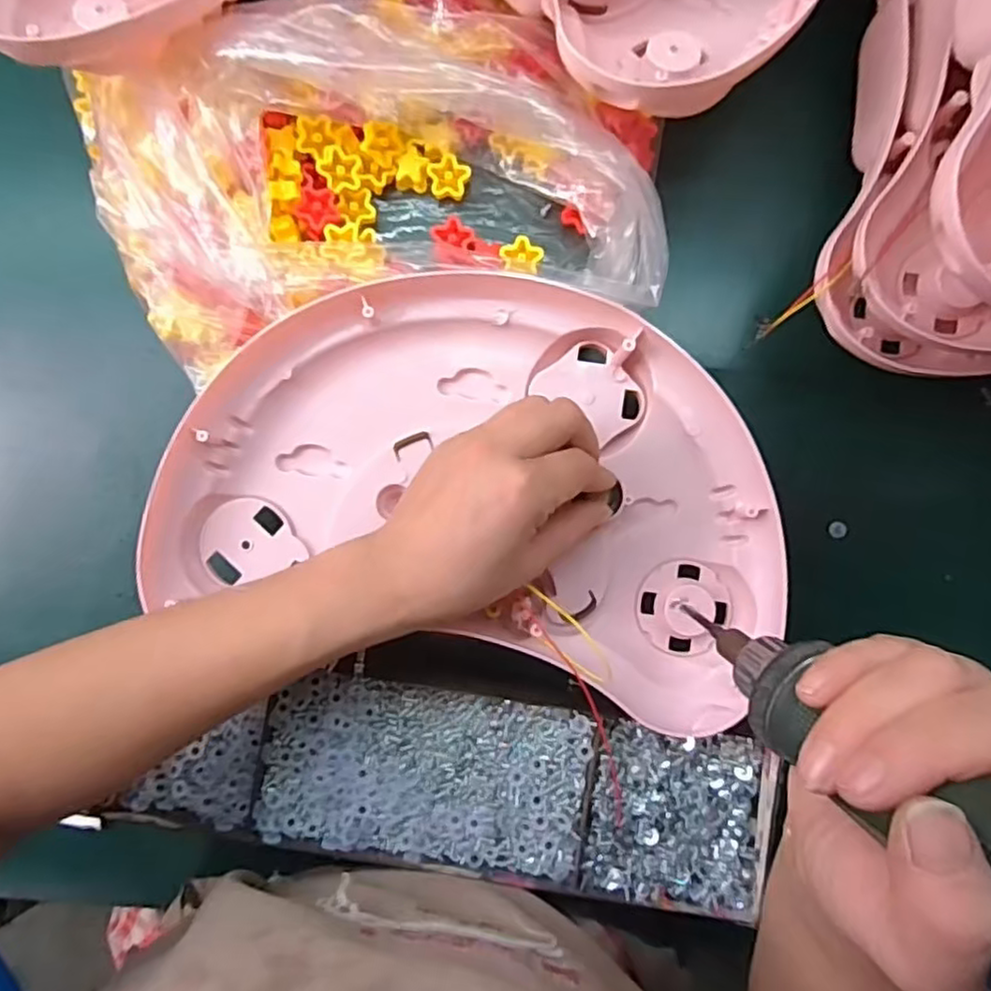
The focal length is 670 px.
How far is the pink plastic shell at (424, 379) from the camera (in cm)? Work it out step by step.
Edges: (165, 449), (789, 601)
Actual size ≈ 35.4 cm
Size in pixels = √((789 - 165)² + (601 - 449)²) = 642 px
Depth = focal length · actual size / size in pixels = 670 · 35.4 / 642 = 36.9 cm
